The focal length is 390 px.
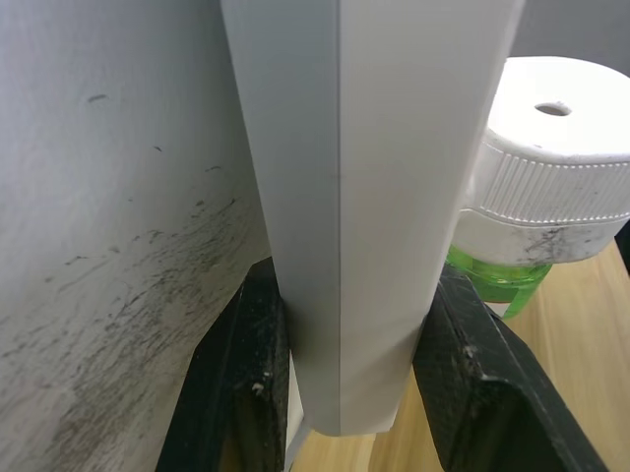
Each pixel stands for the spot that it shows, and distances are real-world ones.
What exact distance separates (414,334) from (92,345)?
0.06 metres

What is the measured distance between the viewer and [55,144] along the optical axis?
0.180ft

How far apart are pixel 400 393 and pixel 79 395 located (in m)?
0.07

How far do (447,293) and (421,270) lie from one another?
12 mm

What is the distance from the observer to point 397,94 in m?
0.05

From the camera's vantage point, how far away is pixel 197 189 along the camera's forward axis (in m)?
0.08

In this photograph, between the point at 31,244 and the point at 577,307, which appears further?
the point at 577,307

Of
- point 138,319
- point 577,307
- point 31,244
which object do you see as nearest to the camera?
point 31,244

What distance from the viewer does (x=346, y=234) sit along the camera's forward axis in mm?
57

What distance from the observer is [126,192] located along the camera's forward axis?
0.07m

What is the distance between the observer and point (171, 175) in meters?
0.07

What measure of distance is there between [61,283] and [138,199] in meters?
0.02

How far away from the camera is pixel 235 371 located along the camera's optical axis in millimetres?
60

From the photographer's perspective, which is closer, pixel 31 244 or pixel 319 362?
pixel 31 244

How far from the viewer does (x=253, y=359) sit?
0.202 ft

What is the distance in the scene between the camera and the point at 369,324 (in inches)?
2.70

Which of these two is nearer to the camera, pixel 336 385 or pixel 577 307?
pixel 336 385

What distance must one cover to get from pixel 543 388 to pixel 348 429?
0.06 m

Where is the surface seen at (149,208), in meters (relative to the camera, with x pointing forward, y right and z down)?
(0.070, -0.030, -0.005)

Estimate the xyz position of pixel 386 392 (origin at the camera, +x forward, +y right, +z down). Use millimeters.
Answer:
(90, 17, 37)

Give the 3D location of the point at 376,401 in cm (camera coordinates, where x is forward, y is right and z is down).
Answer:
(9.3, 1.5, 4.0)

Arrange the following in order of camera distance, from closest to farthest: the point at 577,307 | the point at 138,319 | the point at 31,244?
the point at 31,244, the point at 138,319, the point at 577,307
